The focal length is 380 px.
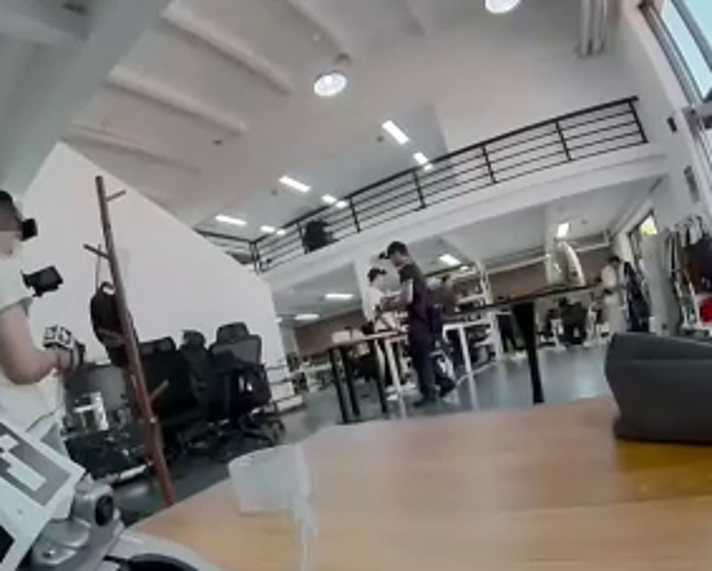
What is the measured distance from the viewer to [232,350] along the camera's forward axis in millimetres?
3388

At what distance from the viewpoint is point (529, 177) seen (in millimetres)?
5944

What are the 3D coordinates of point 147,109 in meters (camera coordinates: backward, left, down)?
(-5.223, 2.974, -2.805)

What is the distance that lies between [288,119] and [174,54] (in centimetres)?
214.8

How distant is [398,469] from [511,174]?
650.0cm

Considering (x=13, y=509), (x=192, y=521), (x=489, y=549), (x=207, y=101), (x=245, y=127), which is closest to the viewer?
(x=13, y=509)

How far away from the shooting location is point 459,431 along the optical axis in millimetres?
659

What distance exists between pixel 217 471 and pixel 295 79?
6.16m

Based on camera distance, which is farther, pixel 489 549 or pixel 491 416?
pixel 491 416

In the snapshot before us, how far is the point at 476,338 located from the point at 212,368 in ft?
13.31

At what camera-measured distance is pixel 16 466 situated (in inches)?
4.85

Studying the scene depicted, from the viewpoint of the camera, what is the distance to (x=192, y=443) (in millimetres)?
2885

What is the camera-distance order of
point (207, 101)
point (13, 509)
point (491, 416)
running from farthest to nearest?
point (207, 101) → point (491, 416) → point (13, 509)

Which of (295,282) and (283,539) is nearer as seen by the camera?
(283,539)

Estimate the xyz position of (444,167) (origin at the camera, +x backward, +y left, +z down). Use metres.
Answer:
(-6.439, -1.445, -1.959)

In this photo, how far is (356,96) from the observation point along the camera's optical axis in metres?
6.38

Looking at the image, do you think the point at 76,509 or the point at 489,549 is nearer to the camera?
the point at 76,509

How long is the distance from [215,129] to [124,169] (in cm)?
164.8

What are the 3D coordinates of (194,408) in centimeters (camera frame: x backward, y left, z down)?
(-293.0, 137.6, 101.7)

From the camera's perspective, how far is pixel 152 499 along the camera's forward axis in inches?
76.76

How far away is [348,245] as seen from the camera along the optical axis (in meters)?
6.52

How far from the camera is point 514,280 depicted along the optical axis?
6.34m

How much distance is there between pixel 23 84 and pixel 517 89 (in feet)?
21.17
